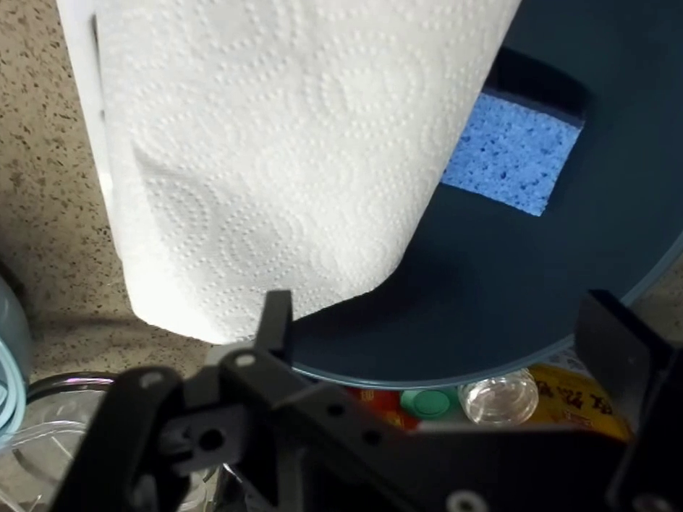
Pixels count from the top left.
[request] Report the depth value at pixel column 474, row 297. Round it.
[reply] roughly 0.36 metres
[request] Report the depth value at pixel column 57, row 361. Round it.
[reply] roughly 0.49 metres
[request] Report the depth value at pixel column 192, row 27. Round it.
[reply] roughly 0.17 metres
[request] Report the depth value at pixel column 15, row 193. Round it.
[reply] roughly 0.40 metres
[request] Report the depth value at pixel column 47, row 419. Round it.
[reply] roughly 0.45 metres
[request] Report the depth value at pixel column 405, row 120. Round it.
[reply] roughly 0.22 metres
